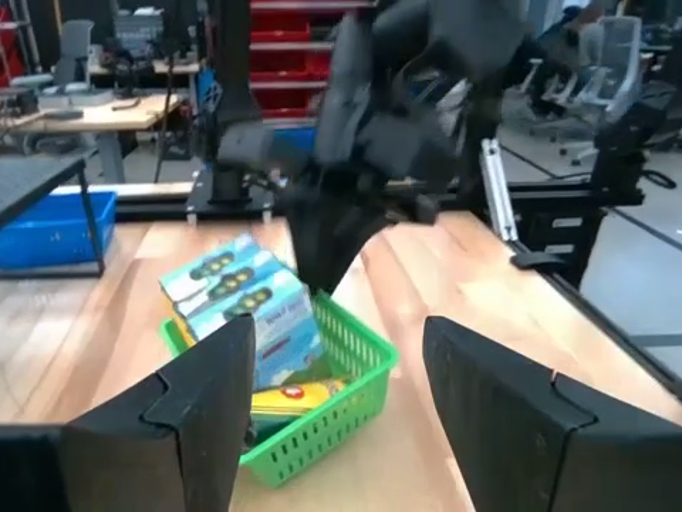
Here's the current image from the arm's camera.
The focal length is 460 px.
Judge whether point (539, 225) lies more than 31 cm away from the camera. (yes/no)

Yes.

Distance of point (455, 418) from the lens?

9.1 cm.

At what distance from the camera does point (580, 98) appear?

402.5 cm.

Please give distance of point (455, 418) from point (360, 138).

23.8 cm.

Give an estimate of the distance between point (277, 437) and point (539, 225).

62.0 cm.

